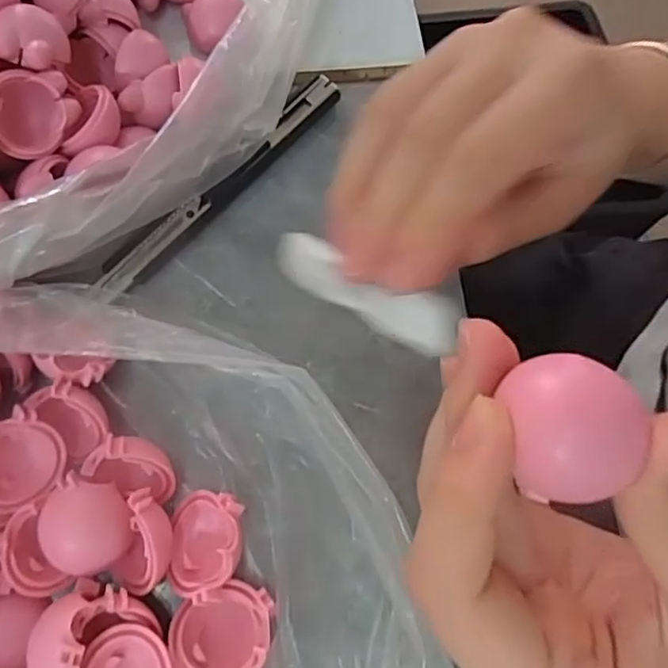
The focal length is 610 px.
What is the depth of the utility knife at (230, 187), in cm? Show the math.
Edge pixels: (103, 297), (333, 83)
True span parallel to the image plane: about 12.6 cm
Span in pixels = sqrt((333 - 103)^2 + (297 - 83)^2) = 314 px
Depth = focal length * true span / span in pixels = 610 * 12.6 / 314 = 24.5 cm
